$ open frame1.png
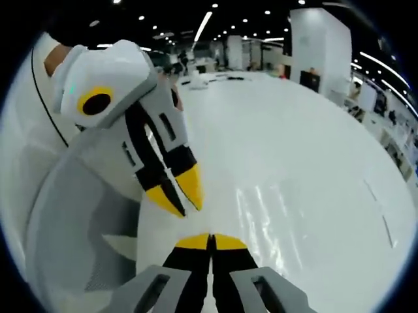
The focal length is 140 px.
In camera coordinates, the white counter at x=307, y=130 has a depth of 37.0 centimetres.
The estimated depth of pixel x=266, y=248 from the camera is 16.3 centimetres.
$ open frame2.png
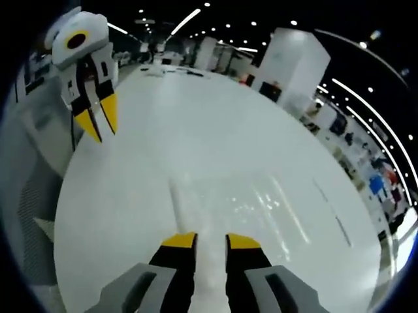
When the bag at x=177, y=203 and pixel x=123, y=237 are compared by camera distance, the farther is the bag at x=177, y=203.
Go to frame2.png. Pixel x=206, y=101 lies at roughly 48.8 centimetres from the camera.
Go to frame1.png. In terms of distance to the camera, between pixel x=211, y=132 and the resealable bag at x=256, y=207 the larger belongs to pixel x=211, y=132.
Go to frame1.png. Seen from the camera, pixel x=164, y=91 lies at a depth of 10.4 centimetres.
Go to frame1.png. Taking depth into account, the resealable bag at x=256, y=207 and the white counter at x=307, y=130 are 35.3 centimetres apart.
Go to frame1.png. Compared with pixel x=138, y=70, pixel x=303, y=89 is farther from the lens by 77.0 centimetres.
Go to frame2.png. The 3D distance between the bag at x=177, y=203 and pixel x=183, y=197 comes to 1.3 centimetres.
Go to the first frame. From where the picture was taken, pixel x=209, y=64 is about 361.0 centimetres away.
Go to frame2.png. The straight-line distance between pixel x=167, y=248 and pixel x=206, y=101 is 51.2 centimetres.
